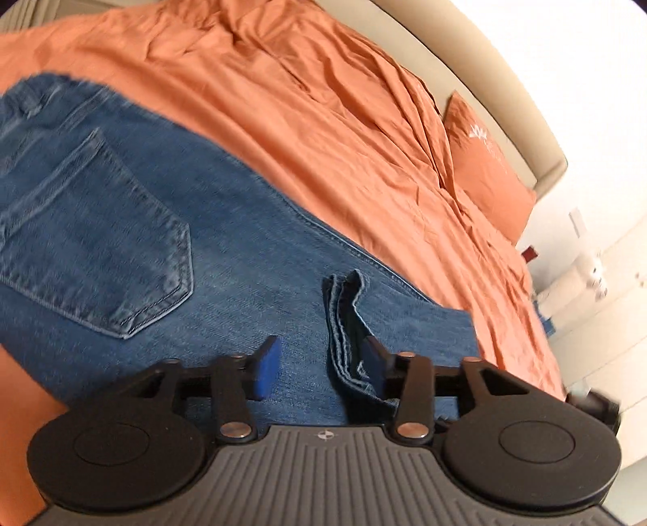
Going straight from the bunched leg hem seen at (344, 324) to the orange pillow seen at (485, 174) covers 1.04 meters.
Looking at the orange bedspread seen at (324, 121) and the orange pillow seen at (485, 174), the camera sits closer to the orange bedspread.
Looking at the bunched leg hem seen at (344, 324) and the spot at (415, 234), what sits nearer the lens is the bunched leg hem seen at (344, 324).
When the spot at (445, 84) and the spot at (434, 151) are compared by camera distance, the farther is the spot at (445, 84).
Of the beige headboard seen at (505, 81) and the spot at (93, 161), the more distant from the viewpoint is the beige headboard seen at (505, 81).
